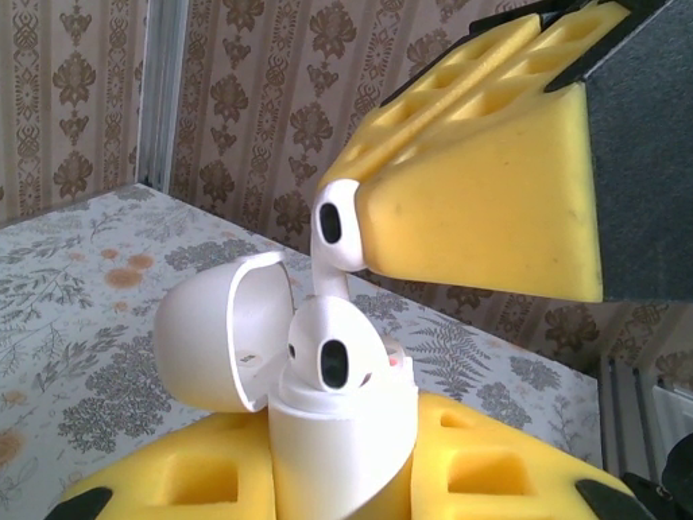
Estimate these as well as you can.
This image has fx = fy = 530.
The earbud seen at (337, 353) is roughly 1.3 centimetres across.
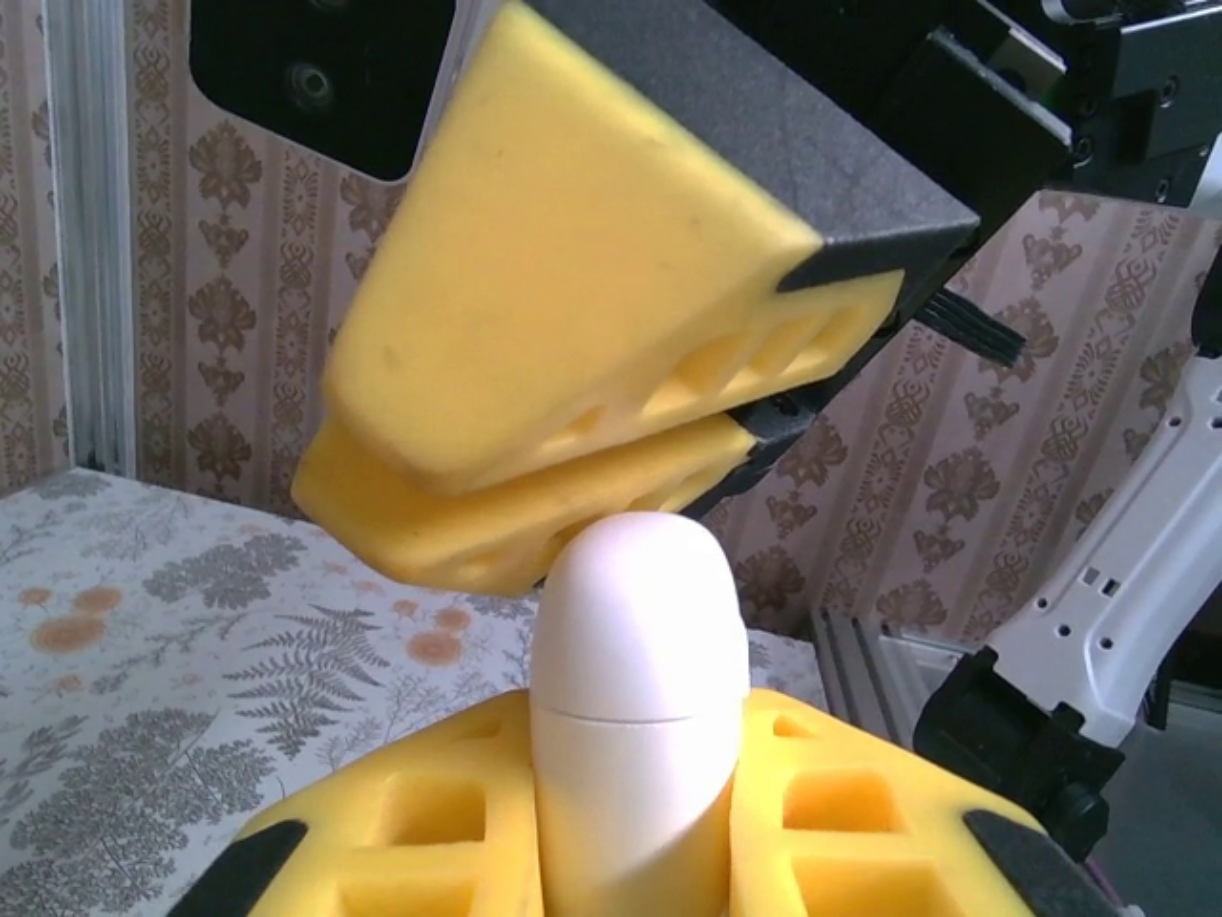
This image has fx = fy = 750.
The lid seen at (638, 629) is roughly 1.9 centimetres across.
